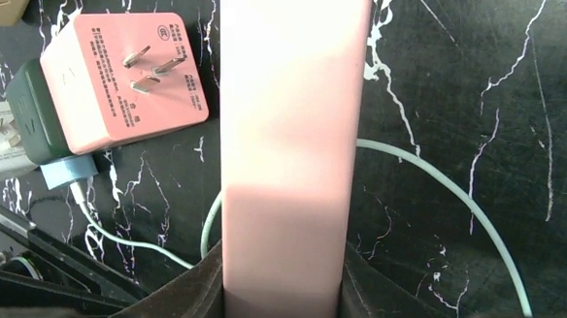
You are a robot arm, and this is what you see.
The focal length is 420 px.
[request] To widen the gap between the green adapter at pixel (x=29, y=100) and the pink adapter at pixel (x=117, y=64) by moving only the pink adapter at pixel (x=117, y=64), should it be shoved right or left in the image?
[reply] right
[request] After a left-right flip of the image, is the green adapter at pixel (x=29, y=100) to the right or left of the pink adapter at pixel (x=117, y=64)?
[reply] right
